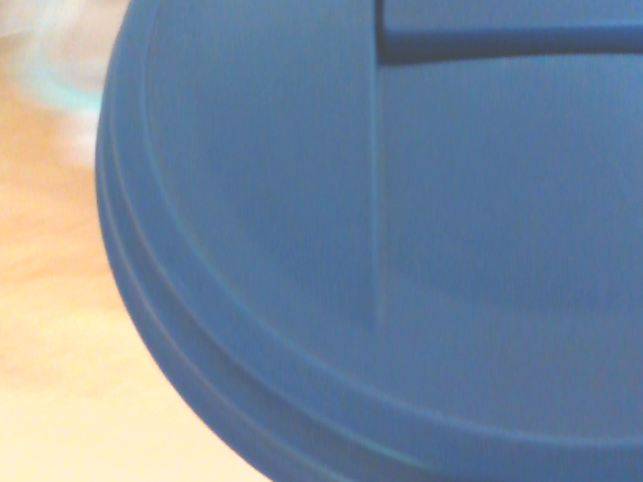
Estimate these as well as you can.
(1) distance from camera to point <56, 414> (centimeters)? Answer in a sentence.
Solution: The range from the camera to point <56, 414> is 43.3cm.
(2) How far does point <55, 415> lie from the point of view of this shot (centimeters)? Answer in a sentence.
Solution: In camera coordinates, point <55, 415> has a depth of 43.3cm.
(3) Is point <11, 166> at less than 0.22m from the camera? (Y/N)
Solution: N
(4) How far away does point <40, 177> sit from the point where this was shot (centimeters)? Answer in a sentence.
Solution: Point <40, 177> has a depth from the camera of 48.0cm.
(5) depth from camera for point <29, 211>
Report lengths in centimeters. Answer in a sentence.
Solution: Point <29, 211> sits 47.2cm from the camera.
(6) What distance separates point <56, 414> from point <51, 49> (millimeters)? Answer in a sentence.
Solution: Going straight from point <56, 414> to point <51, 49> covers 220mm.
